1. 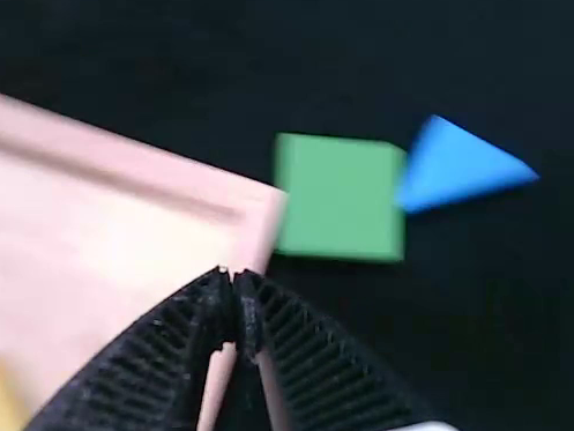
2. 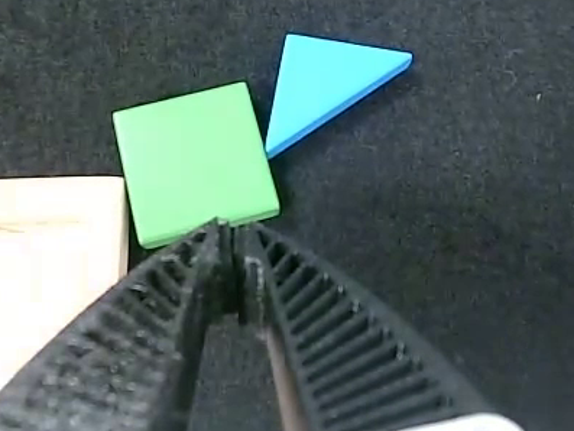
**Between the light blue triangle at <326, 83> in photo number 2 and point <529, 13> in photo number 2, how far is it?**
The actual distance between point <529, 13> in photo number 2 and the light blue triangle at <326, 83> in photo number 2 is close to 66 mm.

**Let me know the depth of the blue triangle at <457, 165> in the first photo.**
Looking through the camera, the blue triangle at <457, 165> in the first photo is about 167 mm away.

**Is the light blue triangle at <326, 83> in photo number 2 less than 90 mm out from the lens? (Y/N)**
N

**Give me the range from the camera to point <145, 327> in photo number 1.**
Point <145, 327> in photo number 1 appears at a camera distance of 105 mm.

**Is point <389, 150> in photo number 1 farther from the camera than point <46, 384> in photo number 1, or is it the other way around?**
In terms of distance to the camera, between point <389, 150> in photo number 1 and point <46, 384> in photo number 1 the larger belongs to point <389, 150> in photo number 1.

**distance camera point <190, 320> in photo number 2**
In camera coordinates, point <190, 320> in photo number 2 has a depth of 105 mm.

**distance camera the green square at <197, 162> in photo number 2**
The green square at <197, 162> in photo number 2 lies at roughly 165 mm from the camera.

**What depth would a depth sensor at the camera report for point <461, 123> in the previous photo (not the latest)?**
Point <461, 123> in the previous photo (not the latest) has a depth from the camera of 180 mm.

